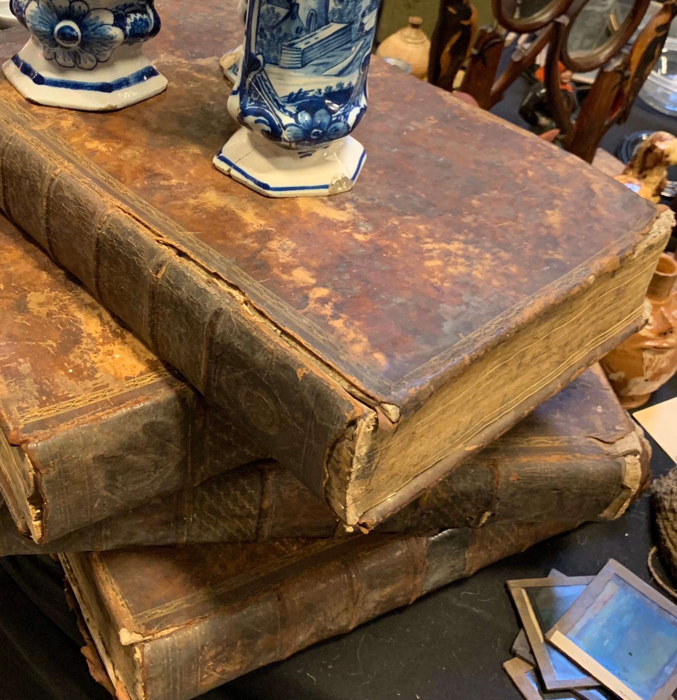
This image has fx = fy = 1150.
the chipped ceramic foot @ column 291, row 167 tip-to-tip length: 3.9 in
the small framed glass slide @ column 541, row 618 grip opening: 3.4 in
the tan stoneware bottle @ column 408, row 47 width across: 2.4 in
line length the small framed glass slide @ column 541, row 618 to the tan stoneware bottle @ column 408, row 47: 29.5 in
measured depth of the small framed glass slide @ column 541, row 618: 34.8 in
